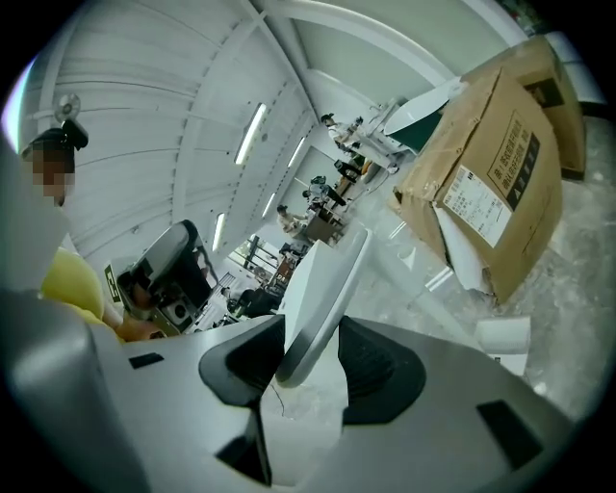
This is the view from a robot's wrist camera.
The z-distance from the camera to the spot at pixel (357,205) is 327.9 centimetres.
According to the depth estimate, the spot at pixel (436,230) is 31.2 centimetres from the camera.
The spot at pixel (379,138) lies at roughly 207.3 centimetres from the camera.
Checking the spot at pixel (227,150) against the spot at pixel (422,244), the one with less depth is the spot at pixel (422,244).
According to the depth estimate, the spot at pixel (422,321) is 66.1 centimetres from the camera.
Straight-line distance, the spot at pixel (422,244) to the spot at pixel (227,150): 334.3 centimetres.
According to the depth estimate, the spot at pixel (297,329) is 81.5 centimetres from the camera.
